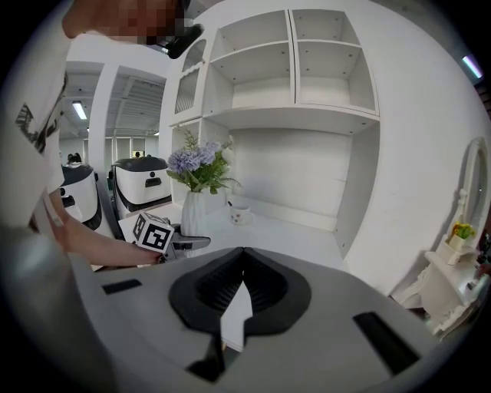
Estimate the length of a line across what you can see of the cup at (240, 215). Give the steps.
Real size ≈ 11.4 cm
Opposite edges: (230, 215), (254, 215)
Size in pixels = 254 - 230 = 24 px
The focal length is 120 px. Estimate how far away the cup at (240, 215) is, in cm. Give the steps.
Distance from the camera = focal length × real size / size in pixels = 120 × 11.4 / 24 = 57.0 cm
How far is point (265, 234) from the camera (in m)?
0.505
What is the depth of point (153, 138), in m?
3.844
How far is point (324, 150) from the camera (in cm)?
49.6
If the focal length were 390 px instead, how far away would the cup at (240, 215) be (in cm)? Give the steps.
Distance from the camera = focal length × real size / size in pixels = 390 × 11.4 / 24 = 185.2 cm
